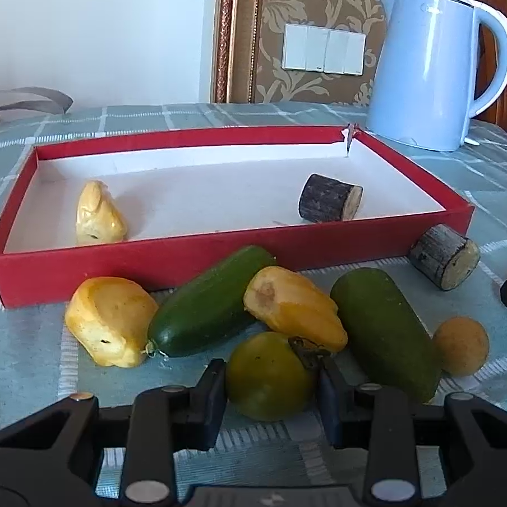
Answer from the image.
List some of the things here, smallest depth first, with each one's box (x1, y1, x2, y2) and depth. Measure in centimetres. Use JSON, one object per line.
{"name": "yellow fruit", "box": [225, 331, 315, 422], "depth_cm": 13.4}
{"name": "yellow fruit", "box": [243, 266, 348, 352], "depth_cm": 16.8}
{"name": "yellow fruit", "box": [64, 277, 158, 368], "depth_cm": 17.2}
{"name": "green cucumber", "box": [330, 268, 441, 403], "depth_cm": 17.3}
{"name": "green cucumber", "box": [146, 245, 276, 357], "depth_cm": 17.7}
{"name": "yellow fruit", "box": [432, 316, 490, 376], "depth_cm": 18.2}
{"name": "yellow fruit", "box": [76, 180, 128, 245], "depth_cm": 23.6}
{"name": "dark cylindrical root piece", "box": [408, 224, 481, 291], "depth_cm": 24.0}
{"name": "dark cylindrical root piece", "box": [298, 174, 363, 223], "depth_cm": 28.6}

